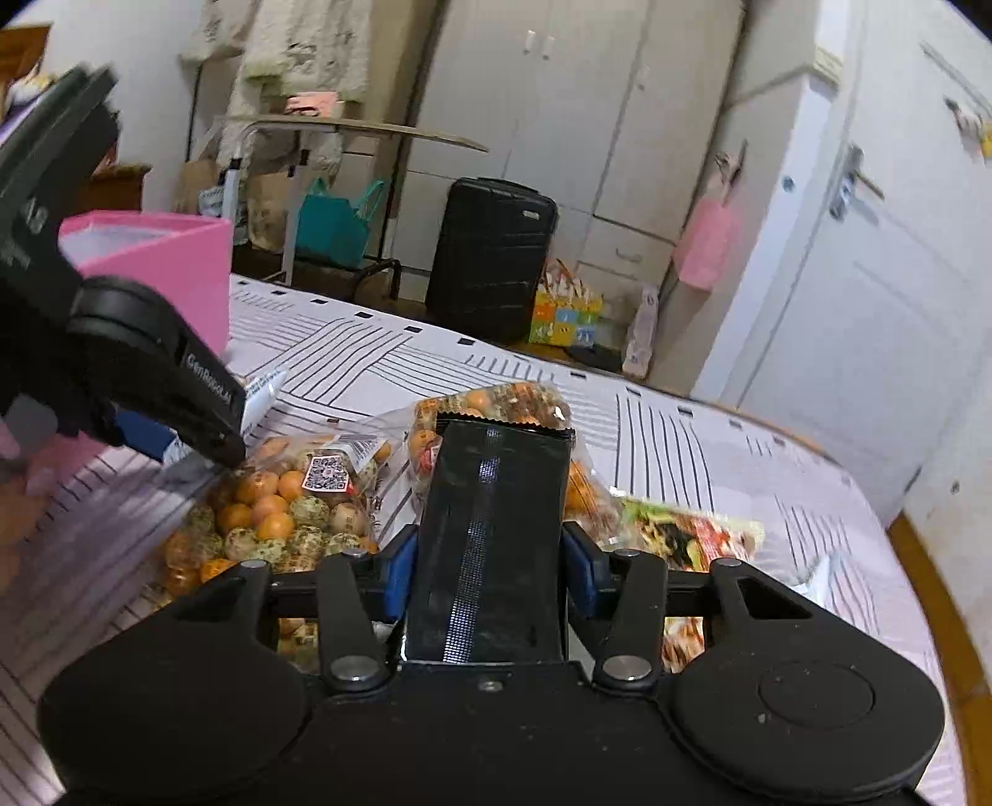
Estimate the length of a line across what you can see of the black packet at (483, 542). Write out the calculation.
Physical size ≈ 4.0 cm
Edge pixels: (418, 539), (559, 547)
Apparent size = √((559 − 418)² + (547 − 539)²) = 141 px
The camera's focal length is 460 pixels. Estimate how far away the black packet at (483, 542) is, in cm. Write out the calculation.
Distance = focal length × physical size ÷ apparent size = 460 × 4.0 ÷ 141 = 13.0 cm
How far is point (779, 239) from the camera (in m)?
0.929
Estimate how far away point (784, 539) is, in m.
0.271
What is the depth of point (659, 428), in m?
0.373
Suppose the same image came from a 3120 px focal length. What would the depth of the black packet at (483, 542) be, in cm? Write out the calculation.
Distance = focal length × physical size ÷ apparent size = 3120 × 4.0 ÷ 141 = 88.5 cm
